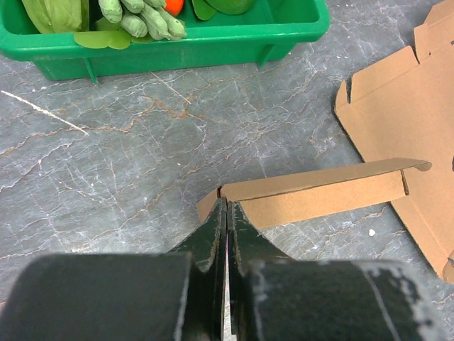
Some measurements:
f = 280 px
### Under 400 mm from my fingertips to the brown cardboard box seen at [398, 113]? Answer yes or no.
Yes.

### Distance from the end of the fingers to the green plastic crate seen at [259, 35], please. (in millimetres) A rough figure will do. Leave out the unit.
140

